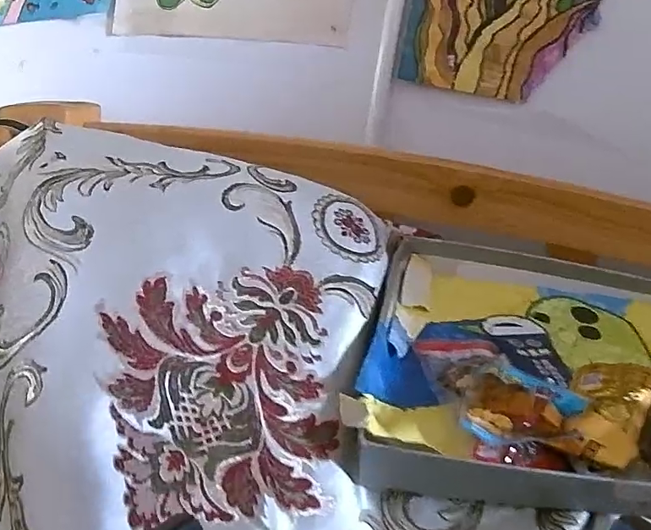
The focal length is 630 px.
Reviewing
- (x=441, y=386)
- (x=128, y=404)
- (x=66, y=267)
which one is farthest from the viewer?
(x=441, y=386)

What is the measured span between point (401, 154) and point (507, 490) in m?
0.319

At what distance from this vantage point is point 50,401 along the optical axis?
11.20 inches

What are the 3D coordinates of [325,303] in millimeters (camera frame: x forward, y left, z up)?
(404, 0, -25)

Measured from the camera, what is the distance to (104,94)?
0.652 meters

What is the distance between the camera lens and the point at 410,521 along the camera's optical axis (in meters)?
0.330

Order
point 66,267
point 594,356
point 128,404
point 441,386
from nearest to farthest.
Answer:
point 128,404, point 66,267, point 441,386, point 594,356

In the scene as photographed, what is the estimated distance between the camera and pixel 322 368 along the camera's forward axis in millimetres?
369

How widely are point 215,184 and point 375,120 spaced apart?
220mm

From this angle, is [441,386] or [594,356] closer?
[441,386]

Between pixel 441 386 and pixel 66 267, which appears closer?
pixel 66 267

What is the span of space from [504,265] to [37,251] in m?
0.370

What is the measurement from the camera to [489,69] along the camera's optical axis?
56.3cm

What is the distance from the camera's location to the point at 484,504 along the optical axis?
1.108 ft

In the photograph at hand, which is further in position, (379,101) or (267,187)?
(379,101)

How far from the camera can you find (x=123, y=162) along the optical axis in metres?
0.432

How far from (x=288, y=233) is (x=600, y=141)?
329 mm

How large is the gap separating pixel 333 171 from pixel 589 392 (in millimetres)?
292

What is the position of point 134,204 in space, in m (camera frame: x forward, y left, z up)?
(0.406, 0.128, 0.043)

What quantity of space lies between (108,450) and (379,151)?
355 millimetres

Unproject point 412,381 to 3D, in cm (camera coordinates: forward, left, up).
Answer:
(39.6, -5.6, -7.5)

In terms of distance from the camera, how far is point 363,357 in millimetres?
394

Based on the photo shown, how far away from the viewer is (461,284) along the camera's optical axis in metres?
0.515
